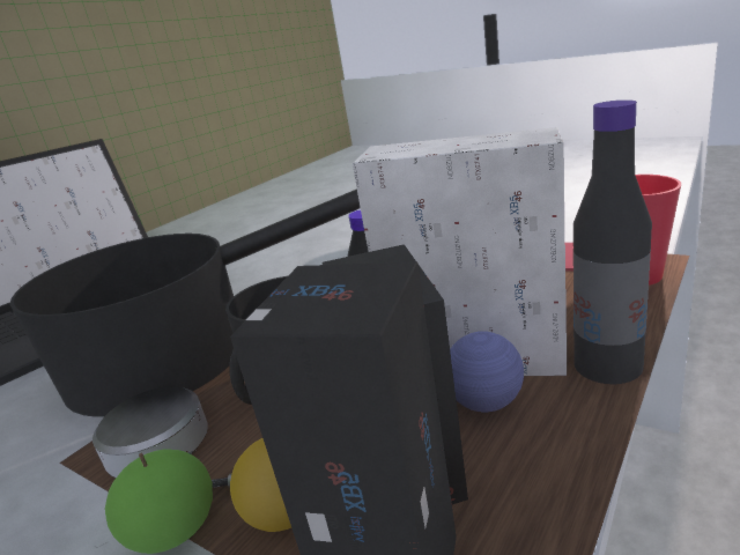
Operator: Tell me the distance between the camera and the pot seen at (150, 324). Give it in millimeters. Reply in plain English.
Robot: The z-distance from the camera to the pot seen at (150, 324) is 512 mm.
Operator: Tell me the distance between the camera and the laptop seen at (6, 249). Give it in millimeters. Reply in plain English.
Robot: The z-distance from the camera to the laptop seen at (6, 249) is 822 mm.
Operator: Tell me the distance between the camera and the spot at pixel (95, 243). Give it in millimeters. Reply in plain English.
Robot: The z-distance from the camera to the spot at pixel (95, 243) is 895 mm.
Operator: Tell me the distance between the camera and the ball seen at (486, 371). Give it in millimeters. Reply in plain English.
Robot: The z-distance from the camera to the ball seen at (486, 371) is 409 mm.
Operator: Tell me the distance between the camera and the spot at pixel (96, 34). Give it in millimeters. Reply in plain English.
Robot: The z-distance from the camera to the spot at pixel (96, 34) is 1010 mm.
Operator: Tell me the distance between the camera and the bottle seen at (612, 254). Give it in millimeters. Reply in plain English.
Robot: The z-distance from the camera to the bottle seen at (612, 254) is 397 mm.
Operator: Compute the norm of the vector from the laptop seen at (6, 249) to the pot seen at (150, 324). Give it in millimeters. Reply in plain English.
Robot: Between the laptop seen at (6, 249) and the pot seen at (150, 324), the distance is 456 mm.
